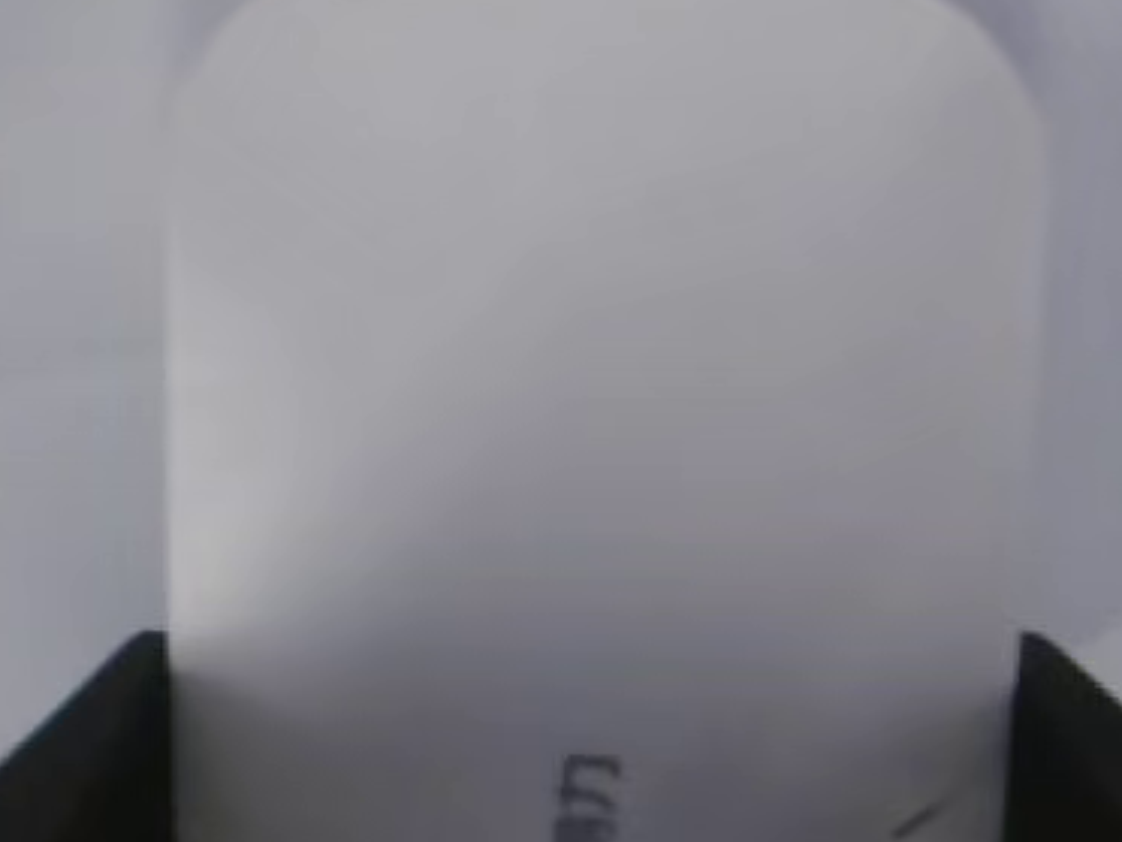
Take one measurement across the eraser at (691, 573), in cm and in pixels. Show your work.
Real size ~ 6.1 cm
Endpoints: (170, 573), (1023, 573)
Size in the image = 1023 - 170 = 853 px
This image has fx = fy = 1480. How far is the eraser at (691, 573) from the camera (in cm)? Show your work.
Distance = focal length * real size / size in the image = 1480 * 6.1 / 853 = 10.6 cm
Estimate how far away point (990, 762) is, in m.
0.104
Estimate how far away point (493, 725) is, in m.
0.107
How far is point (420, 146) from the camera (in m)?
0.104
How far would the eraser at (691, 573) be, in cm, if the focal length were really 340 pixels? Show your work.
Distance = focal length * real size / size in the image = 340 * 6.1 / 853 = 2.4 cm
